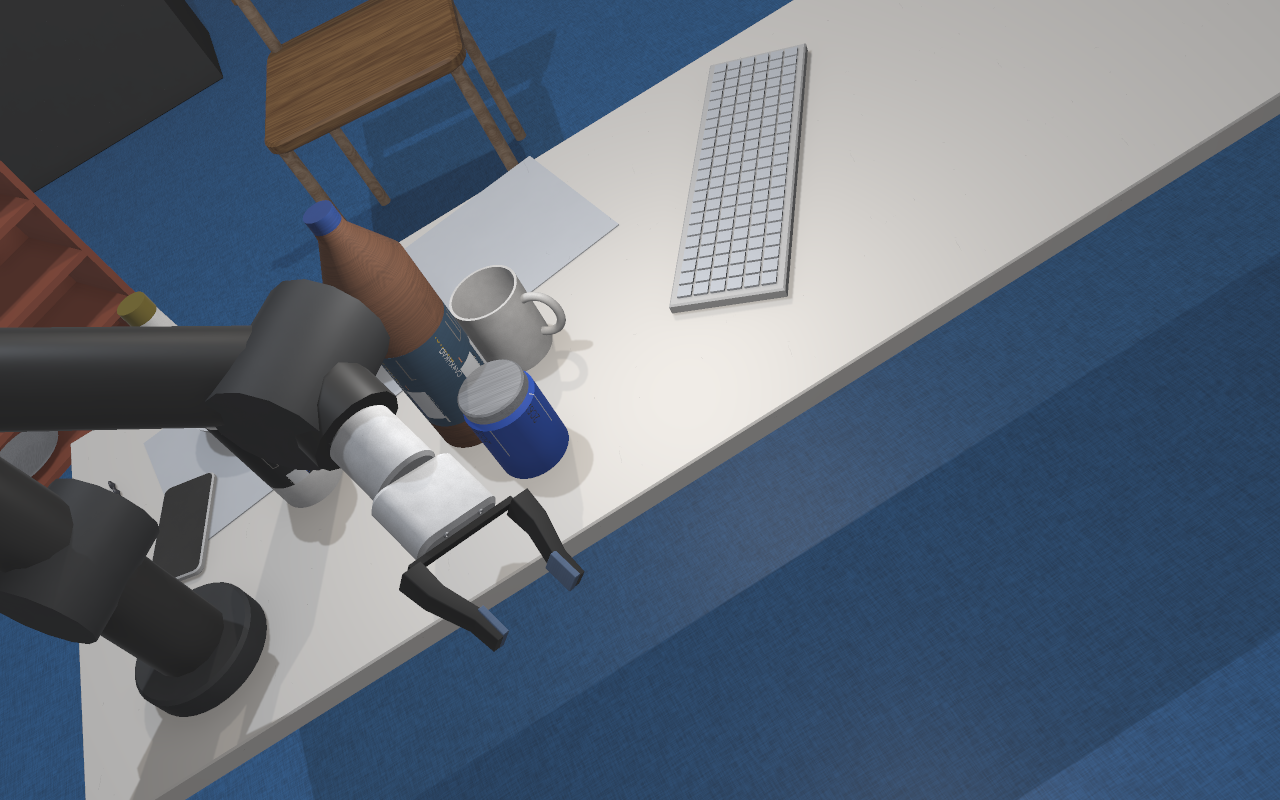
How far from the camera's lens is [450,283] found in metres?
1.36

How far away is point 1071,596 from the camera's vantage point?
1.46 metres

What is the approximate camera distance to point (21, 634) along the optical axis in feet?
7.17

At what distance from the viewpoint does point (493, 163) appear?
263.0cm

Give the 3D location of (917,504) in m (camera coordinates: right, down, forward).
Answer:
(0.421, 0.159, 1.629)

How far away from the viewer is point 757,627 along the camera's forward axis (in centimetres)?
159.8

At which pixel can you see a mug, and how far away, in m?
(509, 322), 1.156 m

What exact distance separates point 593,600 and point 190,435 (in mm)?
681

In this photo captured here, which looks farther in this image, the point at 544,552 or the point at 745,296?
the point at 745,296

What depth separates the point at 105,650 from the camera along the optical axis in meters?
1.17

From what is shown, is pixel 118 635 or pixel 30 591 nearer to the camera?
pixel 30 591

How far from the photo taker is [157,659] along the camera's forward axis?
103.5cm

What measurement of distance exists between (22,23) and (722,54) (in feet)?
8.85

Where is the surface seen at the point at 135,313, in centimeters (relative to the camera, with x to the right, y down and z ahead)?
(-46.9, -8.0, 99.7)

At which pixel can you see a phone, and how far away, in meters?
[185,527], 1.237 meters

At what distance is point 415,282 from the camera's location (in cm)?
102.6

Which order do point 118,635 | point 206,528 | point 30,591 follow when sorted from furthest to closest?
point 206,528 > point 118,635 > point 30,591

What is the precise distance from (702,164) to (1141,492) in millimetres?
786

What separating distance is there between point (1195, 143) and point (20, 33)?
3.33 meters
